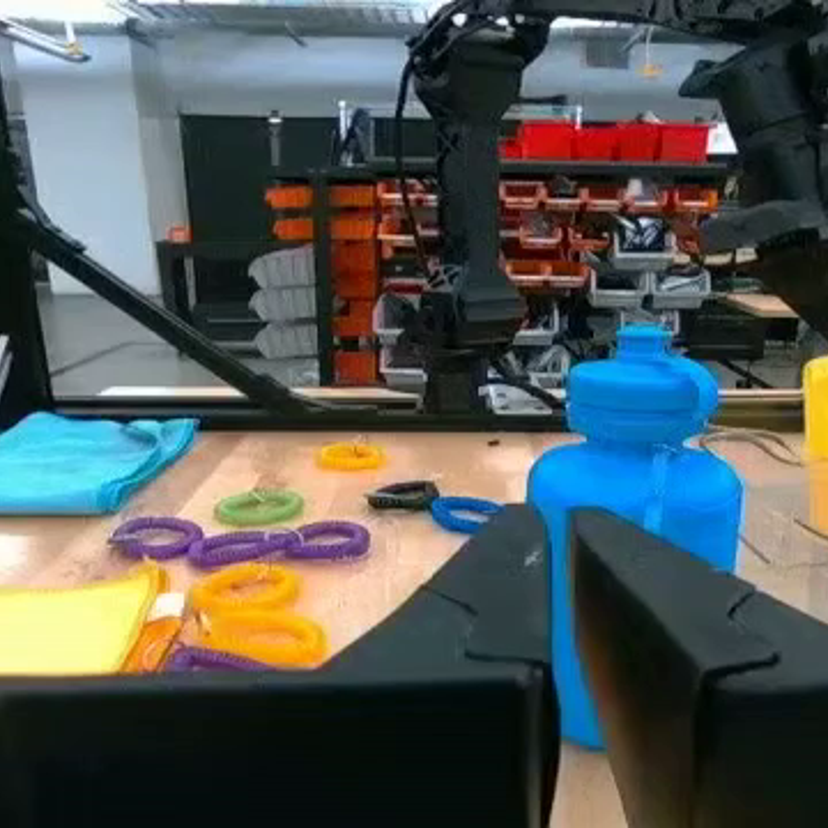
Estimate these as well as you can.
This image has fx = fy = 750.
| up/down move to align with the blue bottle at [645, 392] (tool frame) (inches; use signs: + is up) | -1.5 |
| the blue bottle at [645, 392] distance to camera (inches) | 11.5 |
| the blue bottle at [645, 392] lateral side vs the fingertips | right |
